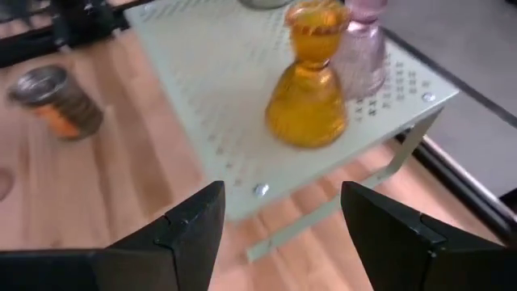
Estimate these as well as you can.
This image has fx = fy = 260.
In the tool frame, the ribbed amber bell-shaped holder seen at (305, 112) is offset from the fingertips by 19 millimeters to the right, 12 millimeters up and 92 millimeters forward.
